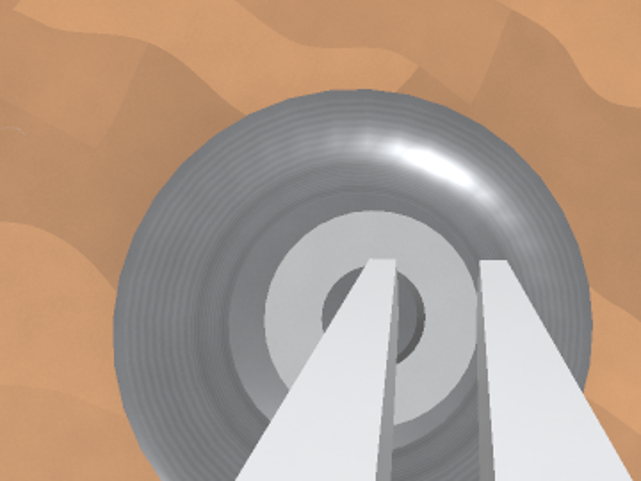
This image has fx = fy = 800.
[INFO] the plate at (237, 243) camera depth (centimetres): 26.6
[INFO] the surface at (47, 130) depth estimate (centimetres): 27.5
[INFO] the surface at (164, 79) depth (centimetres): 27.6
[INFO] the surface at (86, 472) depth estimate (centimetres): 26.7
